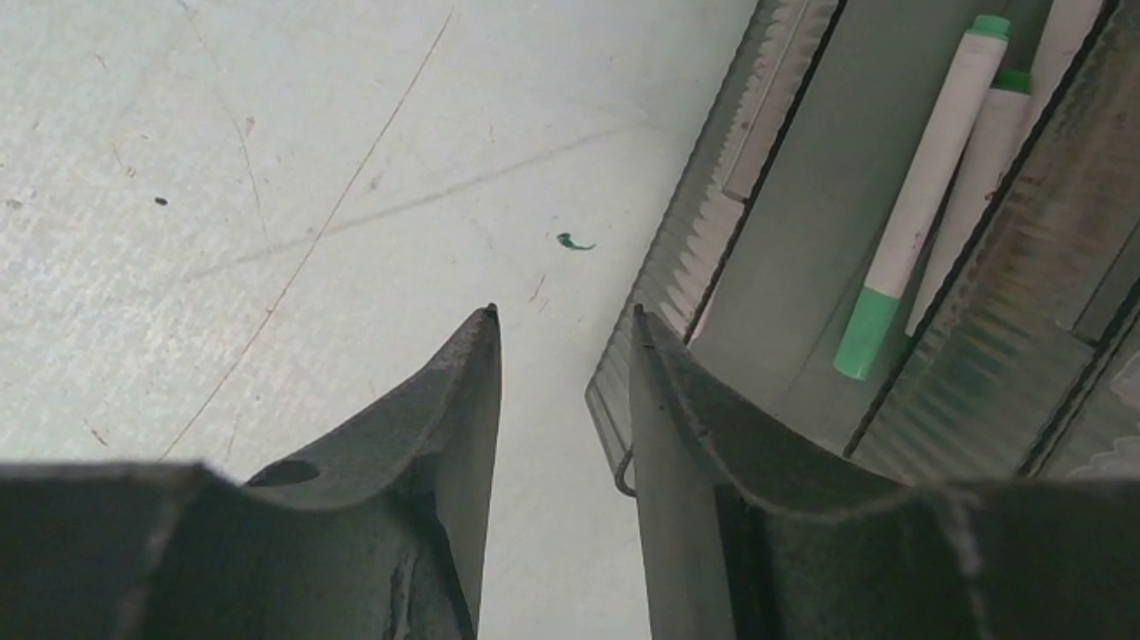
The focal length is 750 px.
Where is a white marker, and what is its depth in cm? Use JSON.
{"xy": [983, 40], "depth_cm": 22.9}
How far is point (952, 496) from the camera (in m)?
0.033
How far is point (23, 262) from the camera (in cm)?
21.6
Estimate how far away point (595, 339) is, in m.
0.254
